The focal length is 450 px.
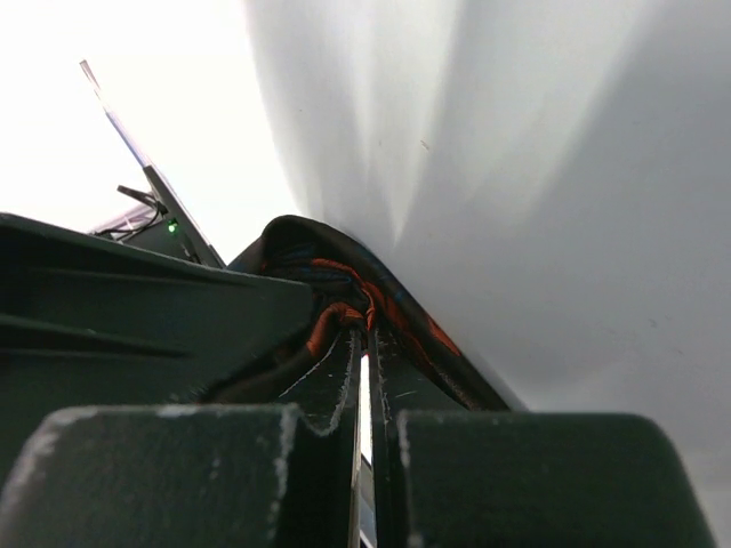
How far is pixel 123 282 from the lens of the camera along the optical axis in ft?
0.375

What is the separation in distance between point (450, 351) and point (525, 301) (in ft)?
0.113

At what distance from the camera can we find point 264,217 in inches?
8.86

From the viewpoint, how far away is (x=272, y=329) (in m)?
0.121

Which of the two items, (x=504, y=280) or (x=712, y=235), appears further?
(x=504, y=280)

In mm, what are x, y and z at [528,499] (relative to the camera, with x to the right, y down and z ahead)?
(11, 16, 30)

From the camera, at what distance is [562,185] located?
0.069 meters

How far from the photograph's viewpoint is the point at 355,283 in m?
0.139

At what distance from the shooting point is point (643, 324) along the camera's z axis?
70 millimetres

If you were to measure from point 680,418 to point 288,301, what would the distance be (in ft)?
0.306

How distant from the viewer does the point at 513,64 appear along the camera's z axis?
66 millimetres

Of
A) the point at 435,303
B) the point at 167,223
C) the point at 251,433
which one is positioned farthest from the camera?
the point at 167,223

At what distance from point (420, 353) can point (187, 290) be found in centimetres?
6.5

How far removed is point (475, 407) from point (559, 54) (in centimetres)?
8.4

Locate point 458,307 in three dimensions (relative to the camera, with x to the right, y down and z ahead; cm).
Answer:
(2.2, 1.0, 11.3)

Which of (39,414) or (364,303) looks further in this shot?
(364,303)

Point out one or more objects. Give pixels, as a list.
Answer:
- tie (343,299)

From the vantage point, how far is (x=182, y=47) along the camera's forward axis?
0.667 ft
